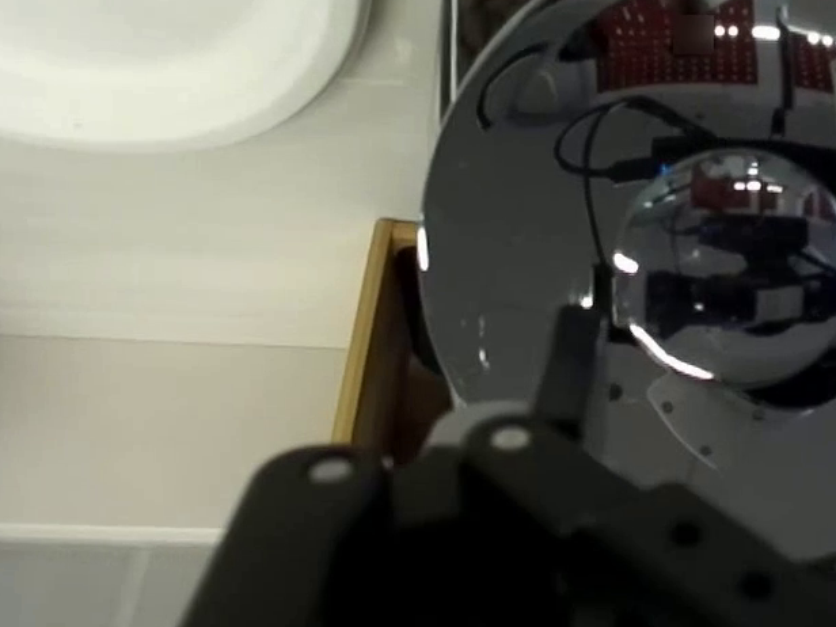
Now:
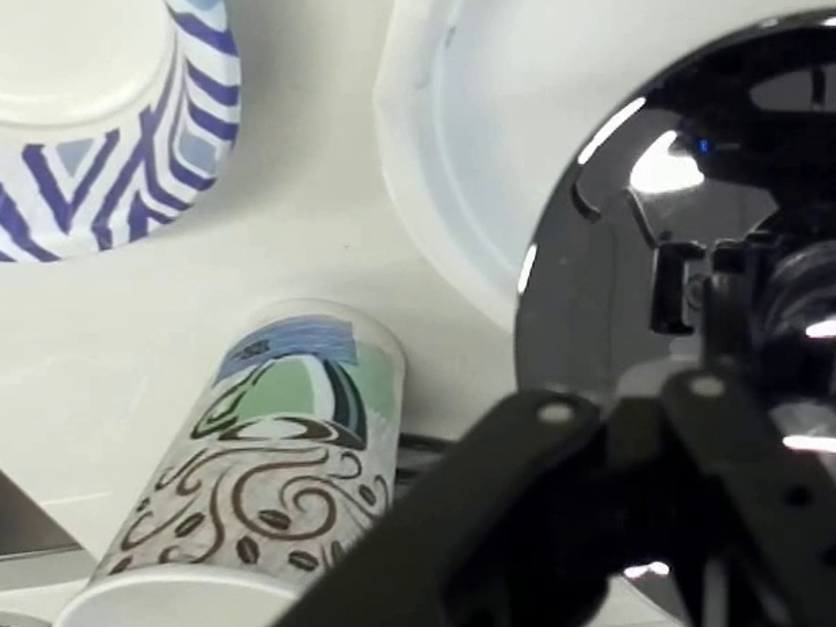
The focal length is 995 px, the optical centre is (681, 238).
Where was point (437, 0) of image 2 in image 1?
out of view
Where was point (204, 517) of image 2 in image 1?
out of view
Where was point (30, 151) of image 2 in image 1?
out of view
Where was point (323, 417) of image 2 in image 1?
out of view
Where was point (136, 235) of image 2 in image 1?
out of view
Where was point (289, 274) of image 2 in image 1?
out of view
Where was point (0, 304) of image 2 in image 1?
out of view
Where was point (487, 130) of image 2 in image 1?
out of view
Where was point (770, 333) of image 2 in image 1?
moved
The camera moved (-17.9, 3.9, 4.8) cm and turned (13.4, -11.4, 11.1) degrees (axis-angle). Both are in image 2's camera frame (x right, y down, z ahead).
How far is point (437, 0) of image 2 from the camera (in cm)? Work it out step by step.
Match in image 1: out of view, so can't triangulate
Estimated depth ≈ 25.3 cm
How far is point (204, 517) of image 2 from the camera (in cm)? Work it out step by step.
Match in image 1: out of view, so can't triangulate
Estimated depth ≈ 27.0 cm
